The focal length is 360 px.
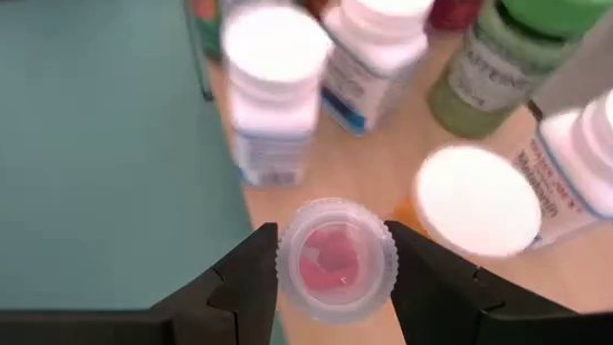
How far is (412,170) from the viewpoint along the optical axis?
0.703 feet

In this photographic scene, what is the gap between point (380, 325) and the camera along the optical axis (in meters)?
0.17

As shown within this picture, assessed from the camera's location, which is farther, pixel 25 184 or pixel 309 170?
pixel 25 184

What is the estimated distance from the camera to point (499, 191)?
0.14 metres

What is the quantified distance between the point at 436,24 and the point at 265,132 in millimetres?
164

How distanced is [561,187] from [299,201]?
0.12 m

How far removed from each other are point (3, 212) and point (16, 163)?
50 mm

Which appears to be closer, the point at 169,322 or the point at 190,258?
the point at 169,322

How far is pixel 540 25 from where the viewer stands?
15.7 centimetres

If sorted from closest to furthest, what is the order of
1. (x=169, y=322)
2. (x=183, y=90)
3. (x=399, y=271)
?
(x=169, y=322), (x=399, y=271), (x=183, y=90)

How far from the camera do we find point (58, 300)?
0.29m

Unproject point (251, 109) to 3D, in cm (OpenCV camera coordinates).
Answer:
(-2.2, -2.5, 14.4)

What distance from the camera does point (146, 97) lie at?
1.269 feet

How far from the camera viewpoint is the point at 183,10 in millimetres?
449

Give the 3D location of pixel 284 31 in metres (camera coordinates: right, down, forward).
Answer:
(-0.009, -0.054, 0.140)

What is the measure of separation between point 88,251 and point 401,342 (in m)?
0.27

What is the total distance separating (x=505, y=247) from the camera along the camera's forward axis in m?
0.13

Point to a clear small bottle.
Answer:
[334,264]
